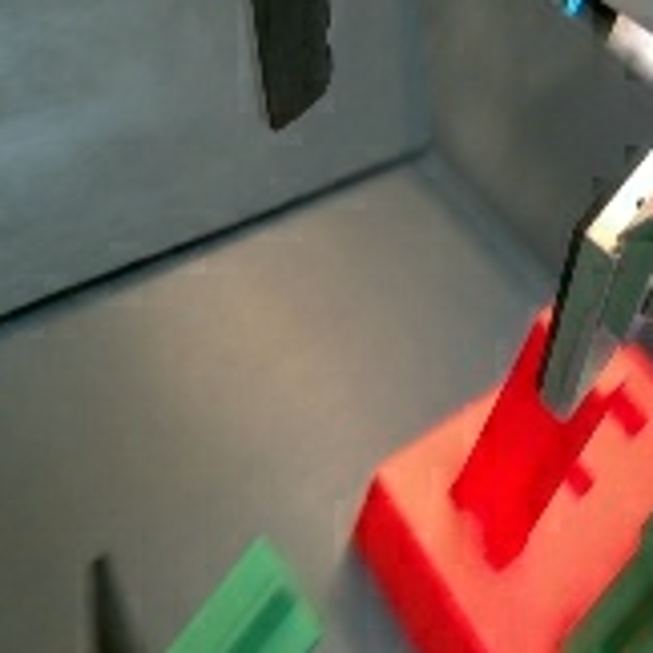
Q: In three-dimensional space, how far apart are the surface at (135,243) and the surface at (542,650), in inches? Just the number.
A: 12.1
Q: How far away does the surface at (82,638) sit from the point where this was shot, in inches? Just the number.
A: 11.8
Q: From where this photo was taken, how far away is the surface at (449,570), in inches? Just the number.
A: 12.0
